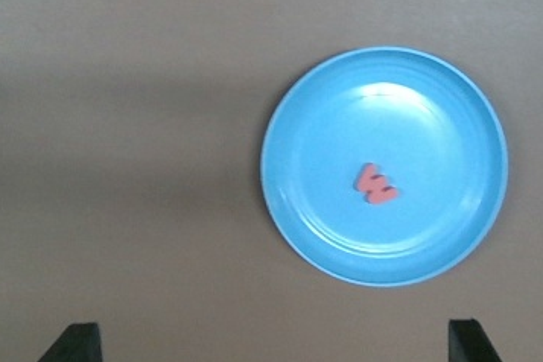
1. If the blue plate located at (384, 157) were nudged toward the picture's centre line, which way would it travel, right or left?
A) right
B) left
B)
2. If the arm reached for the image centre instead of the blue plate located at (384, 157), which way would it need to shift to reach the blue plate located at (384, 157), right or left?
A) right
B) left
A)
